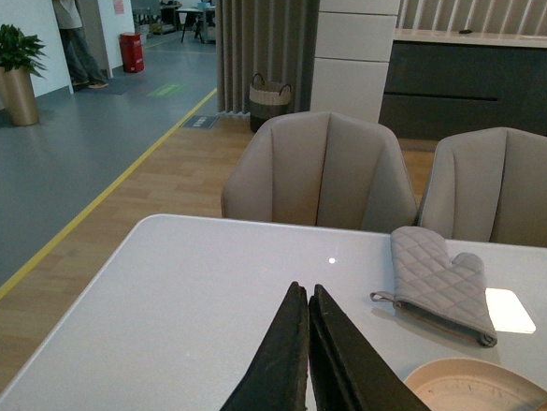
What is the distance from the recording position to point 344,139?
2.936ft

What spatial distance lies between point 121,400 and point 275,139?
2.038 ft

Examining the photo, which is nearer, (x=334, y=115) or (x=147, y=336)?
(x=147, y=336)

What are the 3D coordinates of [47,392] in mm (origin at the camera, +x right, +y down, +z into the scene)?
(-279, 230, 448)

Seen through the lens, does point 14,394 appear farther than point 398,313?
No

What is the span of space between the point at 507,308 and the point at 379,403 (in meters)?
0.650

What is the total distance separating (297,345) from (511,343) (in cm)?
58.7

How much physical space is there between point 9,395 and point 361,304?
490 mm

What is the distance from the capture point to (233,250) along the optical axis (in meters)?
0.719

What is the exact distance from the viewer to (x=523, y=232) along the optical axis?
898 millimetres

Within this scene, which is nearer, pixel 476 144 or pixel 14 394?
pixel 14 394

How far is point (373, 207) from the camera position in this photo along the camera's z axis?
2.995 ft

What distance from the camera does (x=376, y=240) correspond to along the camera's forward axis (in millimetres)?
759

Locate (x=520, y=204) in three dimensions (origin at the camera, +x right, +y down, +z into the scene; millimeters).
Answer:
(583, -2, 877)

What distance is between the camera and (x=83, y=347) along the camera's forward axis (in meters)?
0.508

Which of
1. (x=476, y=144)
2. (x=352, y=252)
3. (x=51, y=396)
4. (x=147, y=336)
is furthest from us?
(x=476, y=144)

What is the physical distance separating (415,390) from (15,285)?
1.779 metres

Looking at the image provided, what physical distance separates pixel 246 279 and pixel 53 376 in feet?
1.009

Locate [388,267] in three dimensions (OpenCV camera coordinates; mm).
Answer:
(209, 113, 676)

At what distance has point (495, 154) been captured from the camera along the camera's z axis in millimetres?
861

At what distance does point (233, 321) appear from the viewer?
0.557 m

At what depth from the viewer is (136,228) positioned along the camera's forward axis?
0.779m

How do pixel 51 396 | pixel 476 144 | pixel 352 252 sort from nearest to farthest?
1. pixel 51 396
2. pixel 352 252
3. pixel 476 144
